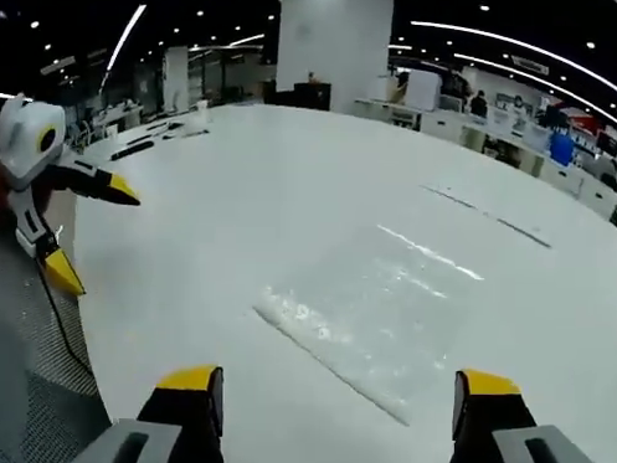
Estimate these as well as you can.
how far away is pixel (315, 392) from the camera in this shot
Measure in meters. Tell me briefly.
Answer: The depth of pixel (315, 392) is 0.16 m.
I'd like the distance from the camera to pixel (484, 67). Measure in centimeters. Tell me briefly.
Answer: Looking through the camera, pixel (484, 67) is about 395 cm away.
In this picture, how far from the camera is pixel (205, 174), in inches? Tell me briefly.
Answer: The z-distance from the camera to pixel (205, 174) is 20 in.
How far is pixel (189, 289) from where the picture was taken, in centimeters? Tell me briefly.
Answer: Pixel (189, 289) lies at roughly 24 cm from the camera.
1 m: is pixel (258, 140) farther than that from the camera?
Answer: No.
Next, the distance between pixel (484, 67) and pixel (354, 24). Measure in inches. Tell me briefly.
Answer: The actual distance between pixel (484, 67) and pixel (354, 24) is close to 161 in.
